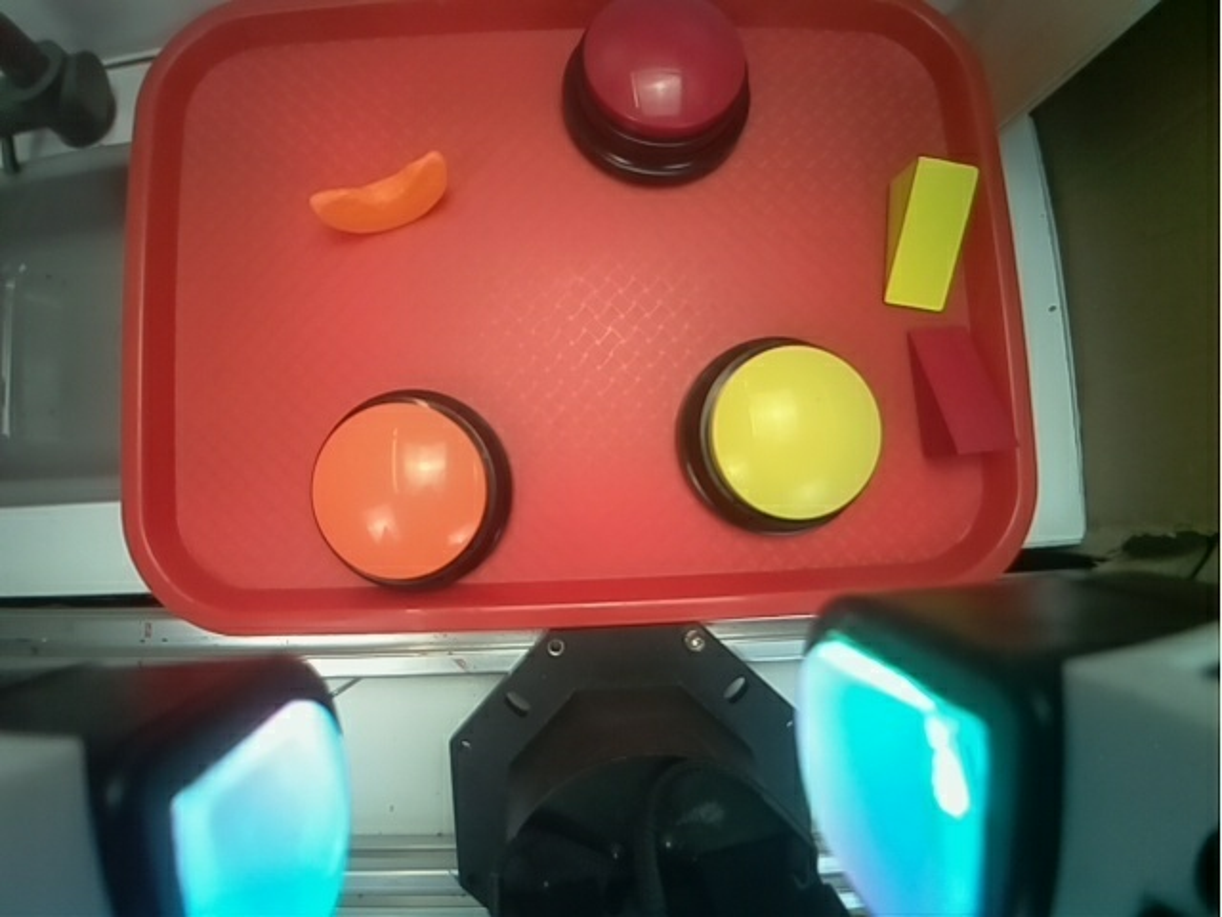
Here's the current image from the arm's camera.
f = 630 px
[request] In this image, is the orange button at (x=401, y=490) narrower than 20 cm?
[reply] Yep.
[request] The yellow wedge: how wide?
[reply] Approximately 3.6 cm.
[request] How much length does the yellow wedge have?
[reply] Approximately 6.6 cm.
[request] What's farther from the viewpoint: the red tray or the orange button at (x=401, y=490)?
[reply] The red tray.
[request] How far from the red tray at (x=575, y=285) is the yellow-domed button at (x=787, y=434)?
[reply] Approximately 11.7 cm.
